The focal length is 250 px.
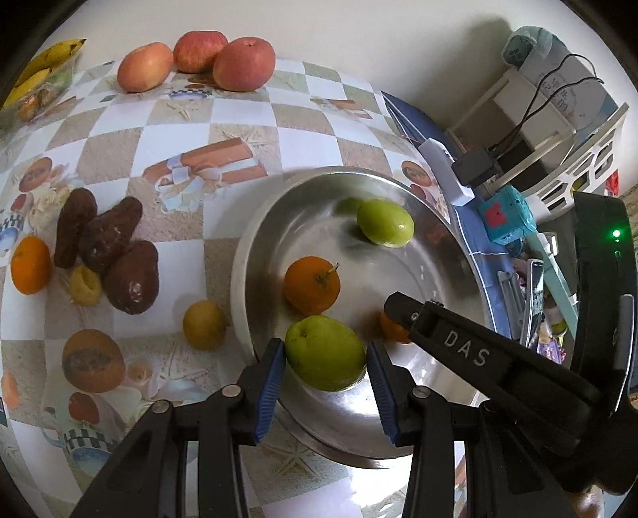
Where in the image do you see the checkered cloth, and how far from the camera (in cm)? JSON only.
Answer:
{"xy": [179, 132], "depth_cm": 16.0}

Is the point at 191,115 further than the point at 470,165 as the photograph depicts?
No

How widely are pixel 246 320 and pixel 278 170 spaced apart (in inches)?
5.35

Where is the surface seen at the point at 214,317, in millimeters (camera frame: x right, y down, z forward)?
(-57, 20, 120)

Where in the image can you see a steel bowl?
(431,382)

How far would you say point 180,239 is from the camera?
143mm

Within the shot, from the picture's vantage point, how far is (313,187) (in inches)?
6.81

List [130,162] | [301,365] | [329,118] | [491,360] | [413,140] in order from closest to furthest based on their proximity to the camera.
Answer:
1. [491,360]
2. [301,365]
3. [130,162]
4. [329,118]
5. [413,140]

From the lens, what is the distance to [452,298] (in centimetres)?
22.5

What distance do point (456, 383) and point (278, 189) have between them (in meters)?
0.215

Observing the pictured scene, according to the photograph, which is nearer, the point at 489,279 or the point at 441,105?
the point at 489,279

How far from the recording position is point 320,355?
0.348 ft

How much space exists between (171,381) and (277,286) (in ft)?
0.297

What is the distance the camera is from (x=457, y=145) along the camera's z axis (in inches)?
18.06

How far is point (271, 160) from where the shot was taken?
190mm

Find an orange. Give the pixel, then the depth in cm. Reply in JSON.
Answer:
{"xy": [312, 285], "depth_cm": 14.1}

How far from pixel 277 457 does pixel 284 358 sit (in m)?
0.072

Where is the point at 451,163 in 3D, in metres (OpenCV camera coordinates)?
(0.199, -0.179, 0.309)

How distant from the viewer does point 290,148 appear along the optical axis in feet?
0.663

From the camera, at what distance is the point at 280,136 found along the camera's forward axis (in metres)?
0.201

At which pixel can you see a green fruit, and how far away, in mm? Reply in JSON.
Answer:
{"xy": [384, 221], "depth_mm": 187}
